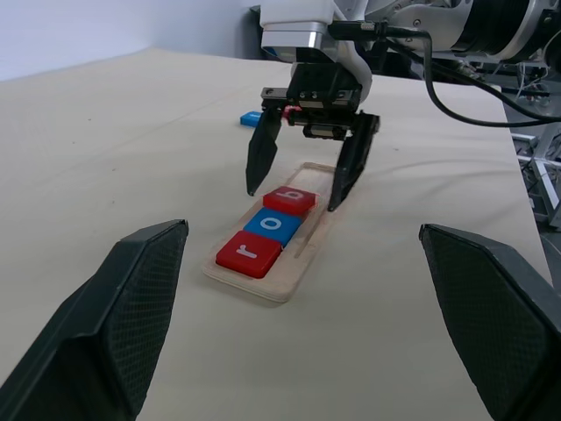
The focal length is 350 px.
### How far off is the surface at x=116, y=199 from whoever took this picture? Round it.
28 cm

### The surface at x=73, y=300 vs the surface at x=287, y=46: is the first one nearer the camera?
yes

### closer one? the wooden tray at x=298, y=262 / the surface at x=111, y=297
the surface at x=111, y=297

